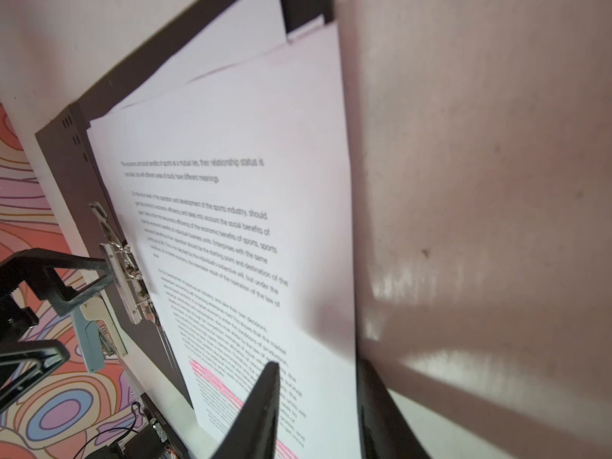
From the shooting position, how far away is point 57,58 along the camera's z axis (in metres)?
0.200

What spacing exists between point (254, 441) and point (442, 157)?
0.075 m

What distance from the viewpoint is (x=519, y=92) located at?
0.147 feet

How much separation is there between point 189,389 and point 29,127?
448mm

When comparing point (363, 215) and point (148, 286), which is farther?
point (148, 286)

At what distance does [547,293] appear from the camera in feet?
0.173

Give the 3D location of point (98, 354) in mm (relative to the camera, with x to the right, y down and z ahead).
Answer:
(-416, 234, 532)

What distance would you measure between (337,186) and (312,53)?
33 millimetres

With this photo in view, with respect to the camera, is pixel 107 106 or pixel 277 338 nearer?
pixel 277 338

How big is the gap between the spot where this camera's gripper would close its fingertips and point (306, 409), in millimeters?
57

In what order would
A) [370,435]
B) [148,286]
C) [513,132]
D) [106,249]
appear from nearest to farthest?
[513,132] → [370,435] → [106,249] → [148,286]

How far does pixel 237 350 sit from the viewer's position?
16.6 centimetres

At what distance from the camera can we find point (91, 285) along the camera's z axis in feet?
0.893

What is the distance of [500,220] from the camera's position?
5.3cm

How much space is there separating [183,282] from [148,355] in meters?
0.286

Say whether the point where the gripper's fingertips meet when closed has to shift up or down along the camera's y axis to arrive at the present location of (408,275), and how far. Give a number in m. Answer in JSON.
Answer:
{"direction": "up", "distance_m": 0.038}

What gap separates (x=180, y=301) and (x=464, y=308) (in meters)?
0.205

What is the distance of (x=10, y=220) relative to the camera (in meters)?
0.576

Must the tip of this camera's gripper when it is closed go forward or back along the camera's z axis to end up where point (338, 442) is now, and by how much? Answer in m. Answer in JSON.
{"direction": "forward", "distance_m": 0.032}

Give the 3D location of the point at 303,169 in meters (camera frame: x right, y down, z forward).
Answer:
(-0.001, -0.018, 0.081)

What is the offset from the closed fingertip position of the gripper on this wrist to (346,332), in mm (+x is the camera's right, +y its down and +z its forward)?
(13, -14, 2)

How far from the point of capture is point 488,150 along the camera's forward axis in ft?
0.166

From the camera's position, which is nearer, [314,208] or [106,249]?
[314,208]

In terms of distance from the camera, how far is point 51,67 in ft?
0.718

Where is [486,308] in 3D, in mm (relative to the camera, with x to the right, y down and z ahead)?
(44, 18, 62)

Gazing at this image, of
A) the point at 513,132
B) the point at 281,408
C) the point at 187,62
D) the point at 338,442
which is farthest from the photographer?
the point at 281,408

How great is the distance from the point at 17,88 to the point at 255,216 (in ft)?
1.582
